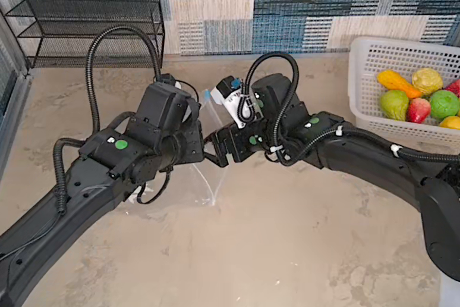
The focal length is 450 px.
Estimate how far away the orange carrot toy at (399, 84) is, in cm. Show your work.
True size ≈ 11.1 cm
Edge pixels: (378, 73), (420, 94)
Apparent size = √((420 − 378)² + (94 − 73)²) = 47 px
Distance = focal length × true size / apparent size = 450 × 11.1 / 47 = 106.3 cm
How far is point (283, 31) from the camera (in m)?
1.214
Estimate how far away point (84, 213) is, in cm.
50.0
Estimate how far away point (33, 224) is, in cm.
46.8
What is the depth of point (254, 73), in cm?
80.5
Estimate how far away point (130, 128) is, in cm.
60.7
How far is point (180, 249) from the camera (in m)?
0.898
